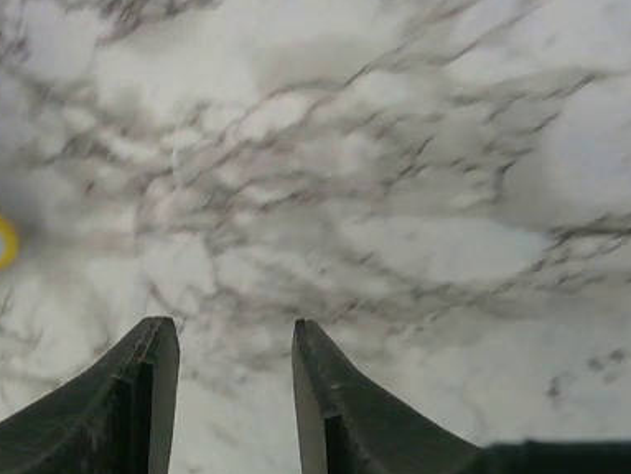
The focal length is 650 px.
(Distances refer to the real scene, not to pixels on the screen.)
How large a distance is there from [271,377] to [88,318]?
11.3 cm

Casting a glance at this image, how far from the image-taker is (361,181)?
25.3 centimetres

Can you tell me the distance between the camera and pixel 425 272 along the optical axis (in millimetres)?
246

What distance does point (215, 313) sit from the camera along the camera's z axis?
0.29 m

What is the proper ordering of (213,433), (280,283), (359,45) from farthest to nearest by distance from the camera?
(213,433), (280,283), (359,45)

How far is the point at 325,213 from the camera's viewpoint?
10.31 inches

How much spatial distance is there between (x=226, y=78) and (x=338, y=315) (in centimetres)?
11.1

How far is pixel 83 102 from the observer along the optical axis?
31.5 centimetres

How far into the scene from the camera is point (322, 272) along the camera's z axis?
0.872 ft

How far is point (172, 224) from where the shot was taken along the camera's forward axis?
299mm

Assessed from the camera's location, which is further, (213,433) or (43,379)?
(43,379)

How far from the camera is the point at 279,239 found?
0.27 m

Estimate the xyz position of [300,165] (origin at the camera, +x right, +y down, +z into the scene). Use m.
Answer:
(-0.006, -0.029, 0.265)

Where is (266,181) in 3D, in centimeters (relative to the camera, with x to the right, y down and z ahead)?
(-2.1, -2.3, 27.3)

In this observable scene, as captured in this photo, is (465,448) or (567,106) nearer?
(465,448)

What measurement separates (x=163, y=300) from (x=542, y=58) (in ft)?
0.63

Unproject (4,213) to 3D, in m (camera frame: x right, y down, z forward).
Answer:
(-0.177, -0.014, 0.352)

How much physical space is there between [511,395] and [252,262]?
0.12 m

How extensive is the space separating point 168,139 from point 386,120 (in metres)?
0.10

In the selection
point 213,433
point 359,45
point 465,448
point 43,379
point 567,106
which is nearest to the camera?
point 465,448

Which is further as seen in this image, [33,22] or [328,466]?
[33,22]

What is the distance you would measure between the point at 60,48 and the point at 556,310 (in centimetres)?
25.9

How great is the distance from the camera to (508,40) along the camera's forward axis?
8.81 inches
